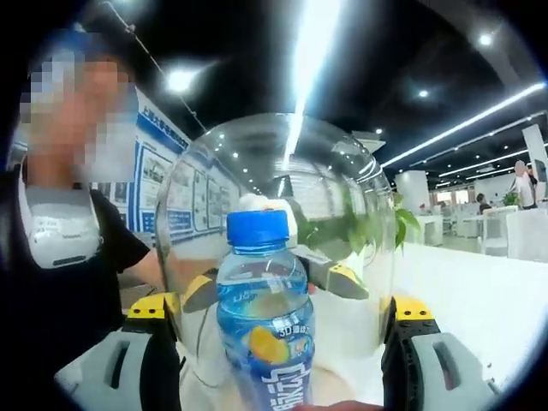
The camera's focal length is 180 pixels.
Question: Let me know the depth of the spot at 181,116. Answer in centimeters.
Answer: 236.8

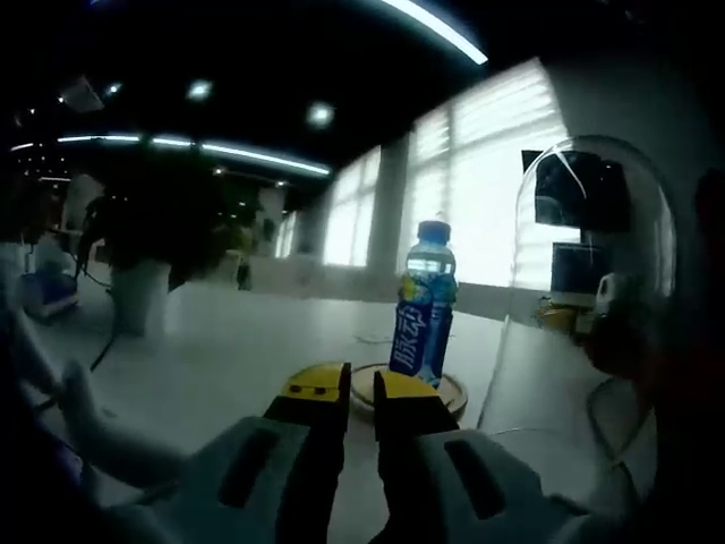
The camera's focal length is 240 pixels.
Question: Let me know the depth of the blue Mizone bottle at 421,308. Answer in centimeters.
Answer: 25.3

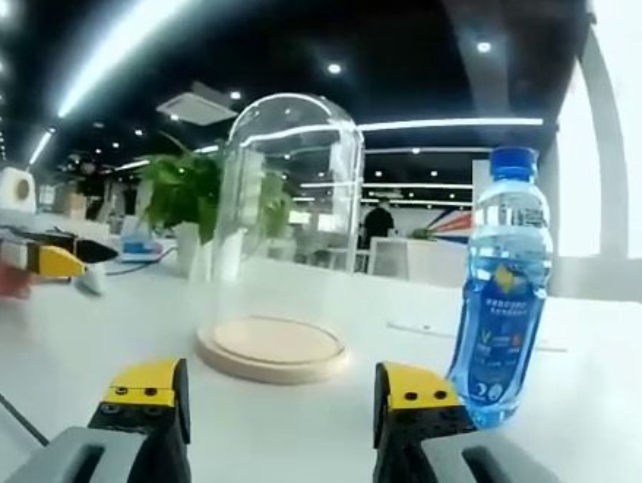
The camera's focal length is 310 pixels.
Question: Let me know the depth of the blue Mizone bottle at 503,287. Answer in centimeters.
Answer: 17.5

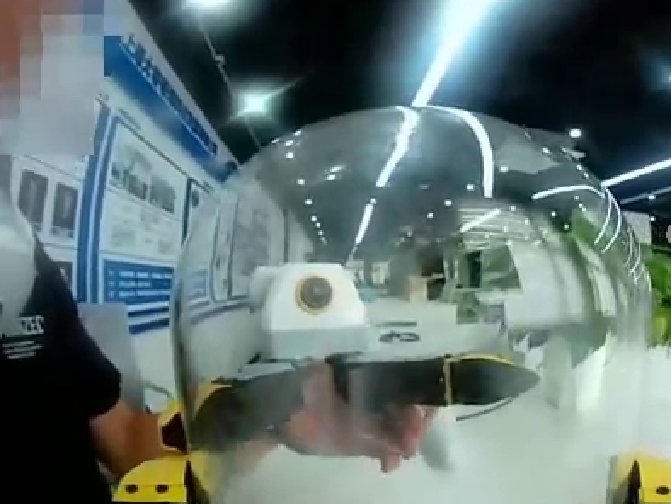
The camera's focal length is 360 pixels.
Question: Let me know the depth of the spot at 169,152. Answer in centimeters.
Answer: 248.3

